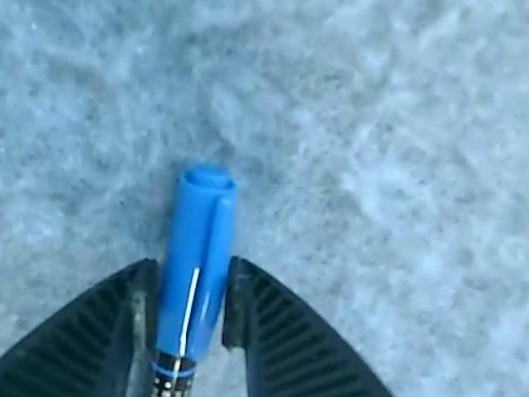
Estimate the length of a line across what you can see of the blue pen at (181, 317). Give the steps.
Physical size ~ 1.2 cm
Opposite edges: (159, 314), (216, 324)
Size in the image = sqrt((216 - 159)**2 + (324 - 314)**2) = 58 px
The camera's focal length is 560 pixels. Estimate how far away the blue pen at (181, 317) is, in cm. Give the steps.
Distance = focal length * physical size / size in the image = 560 * 1.2 / 58 = 11.6 cm
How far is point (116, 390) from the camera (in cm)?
10.0
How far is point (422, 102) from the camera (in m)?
0.114
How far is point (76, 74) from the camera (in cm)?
11.3
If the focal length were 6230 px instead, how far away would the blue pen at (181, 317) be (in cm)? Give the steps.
Distance = focal length * physical size / size in the image = 6230 * 1.2 / 58 = 128.9 cm
